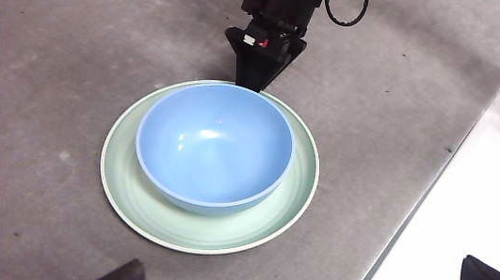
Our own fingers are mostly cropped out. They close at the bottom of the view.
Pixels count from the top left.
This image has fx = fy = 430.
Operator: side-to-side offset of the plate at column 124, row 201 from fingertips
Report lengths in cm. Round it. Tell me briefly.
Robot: Something like 16 centimeters to the left.
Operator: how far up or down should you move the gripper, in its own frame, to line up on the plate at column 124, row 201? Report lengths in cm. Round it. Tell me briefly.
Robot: Go 9 centimeters down.
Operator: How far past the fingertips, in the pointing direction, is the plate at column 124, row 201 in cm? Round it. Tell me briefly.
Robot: Close to 24 centimeters.
